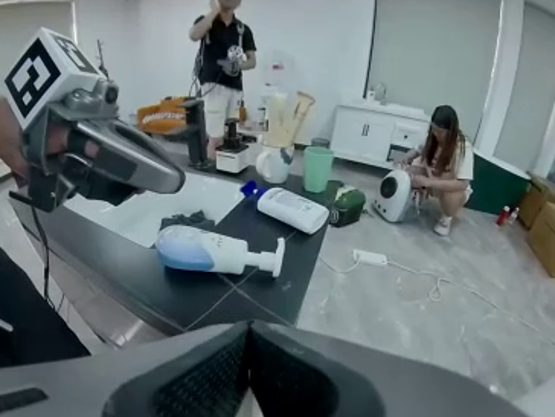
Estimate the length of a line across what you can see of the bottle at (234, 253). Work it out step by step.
Real size ≈ 16.9 cm
Opposite edges: (155, 244), (282, 260)
Apparent size = √((282 - 155)² + (260 - 244)²) = 128 px
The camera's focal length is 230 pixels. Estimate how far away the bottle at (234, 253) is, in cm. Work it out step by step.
Distance from the camera = focal length × real size / apparent size = 230 × 16.9 / 128 = 30.4 cm
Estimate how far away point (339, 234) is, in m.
1.62
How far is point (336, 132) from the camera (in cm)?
246.7
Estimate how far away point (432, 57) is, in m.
2.02
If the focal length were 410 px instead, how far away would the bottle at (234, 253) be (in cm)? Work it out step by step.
Distance from the camera = focal length × real size / apparent size = 410 × 16.9 / 128 = 54.1 cm
